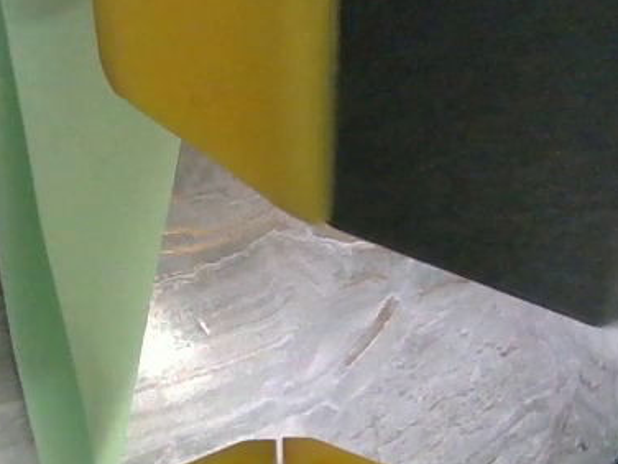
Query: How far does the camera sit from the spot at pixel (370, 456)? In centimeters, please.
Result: 19.2 cm
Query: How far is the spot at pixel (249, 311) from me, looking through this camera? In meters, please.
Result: 0.143 m
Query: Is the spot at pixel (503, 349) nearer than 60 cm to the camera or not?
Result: yes
